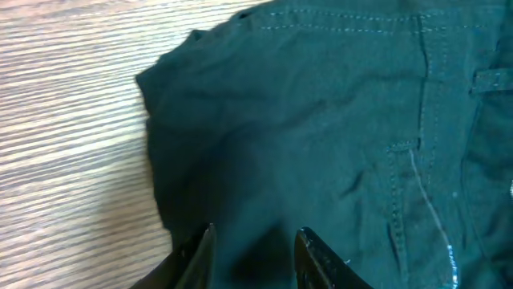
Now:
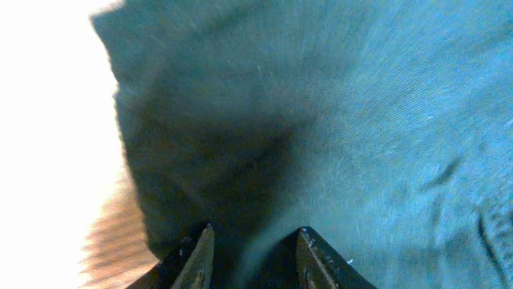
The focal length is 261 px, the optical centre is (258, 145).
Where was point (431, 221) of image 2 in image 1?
[356, 225]
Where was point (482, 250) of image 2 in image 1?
[389, 246]
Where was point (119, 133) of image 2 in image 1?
[146, 152]
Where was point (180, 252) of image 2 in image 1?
on the gripper
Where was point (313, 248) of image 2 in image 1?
on the gripper
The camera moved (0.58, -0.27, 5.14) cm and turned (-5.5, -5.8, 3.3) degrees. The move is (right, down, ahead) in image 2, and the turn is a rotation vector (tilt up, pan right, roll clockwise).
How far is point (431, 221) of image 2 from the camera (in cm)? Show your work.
In image 1: (356, 225)
Lens distortion: small
With the camera's turn undone = (356, 225) rotated by (5.5, 5.8, -3.3) degrees = (389, 195)
Shift in x = 389 - 431 = -42 px
Pixels from centre = 389 - 258 = 131 px
Depth = (focal length * move right - pixels from centre * move ahead) / shift = (261 * 0.58 - 131 * 5.14) / (-42) = (151.38 - 673.34) / (-42) = -521.96 / (-42) = 12.4 cm
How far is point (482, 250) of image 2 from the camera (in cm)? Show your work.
In image 1: (389, 246)
Lens distortion: small
With the camera's turn undone = (389, 246) rotated by (5.5, 5.8, -3.3) degrees = (424, 215)
Shift in x = 424 - 482 = -58 px
Pixels from centre = 424 - 258 = 166 px
Depth = (focal length * move right - pixels from centre * move ahead) / shift = (261 * 0.58 - 166 * 5.14) / (-58) = (151.38 - 853.24) / (-58) = -701.86 / (-58) = 12.1 cm
